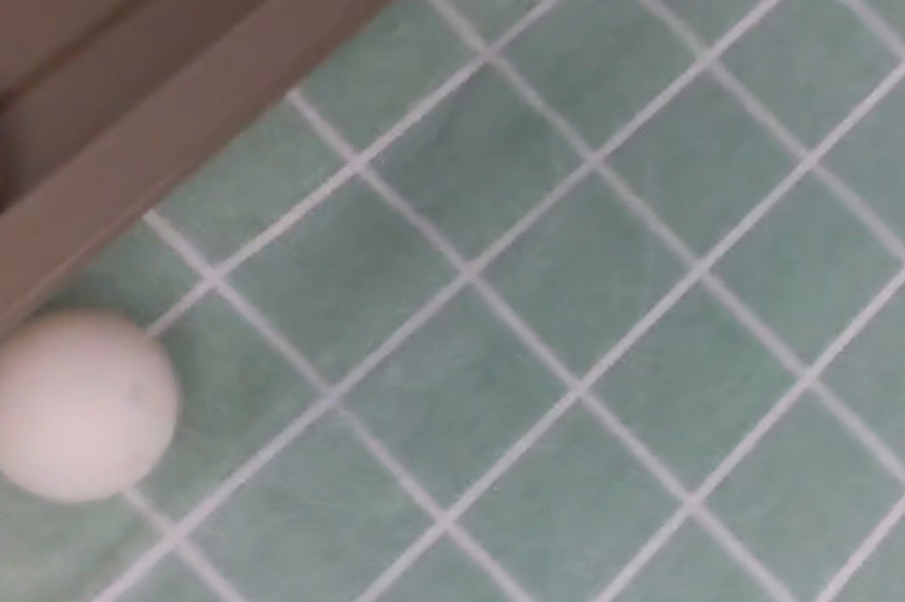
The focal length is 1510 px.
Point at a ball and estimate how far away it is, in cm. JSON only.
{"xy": [81, 396], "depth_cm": 27.8}
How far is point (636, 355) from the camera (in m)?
0.354
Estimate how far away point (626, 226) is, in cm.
36.1
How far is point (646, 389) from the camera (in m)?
0.353
